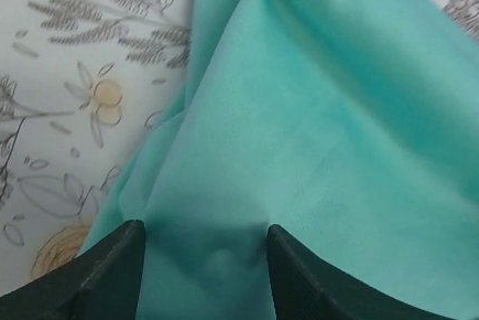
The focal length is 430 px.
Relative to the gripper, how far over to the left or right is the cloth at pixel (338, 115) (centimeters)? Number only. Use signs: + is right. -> +5
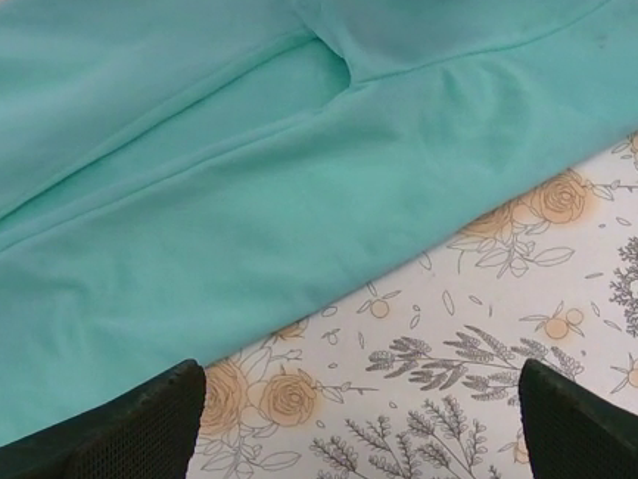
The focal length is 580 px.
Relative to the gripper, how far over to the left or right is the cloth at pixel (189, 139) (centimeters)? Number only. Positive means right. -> -9
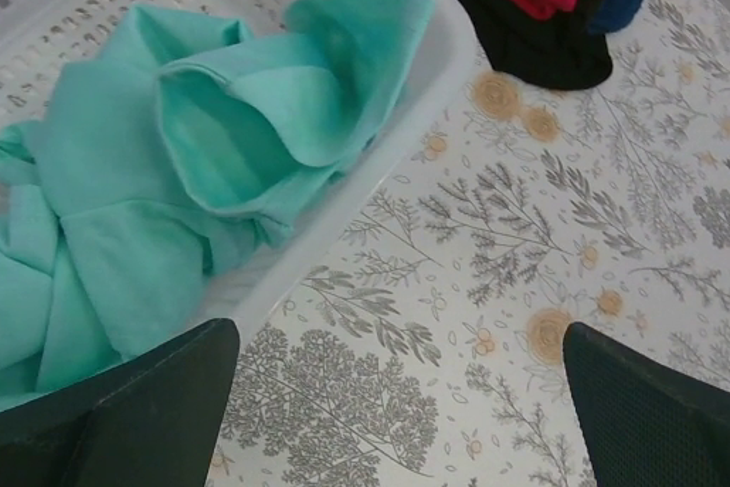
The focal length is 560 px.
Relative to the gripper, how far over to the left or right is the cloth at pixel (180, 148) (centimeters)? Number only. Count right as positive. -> -9
